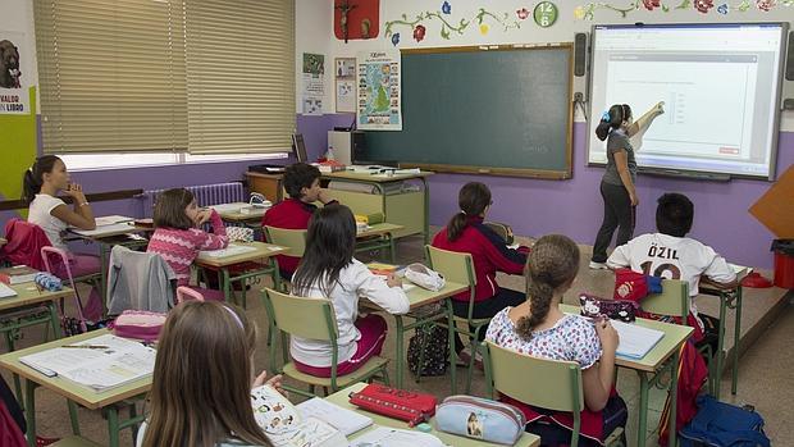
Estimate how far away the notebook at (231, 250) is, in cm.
412.9
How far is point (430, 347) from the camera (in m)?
4.148
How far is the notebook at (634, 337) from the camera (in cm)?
261.3
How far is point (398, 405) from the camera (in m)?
2.018
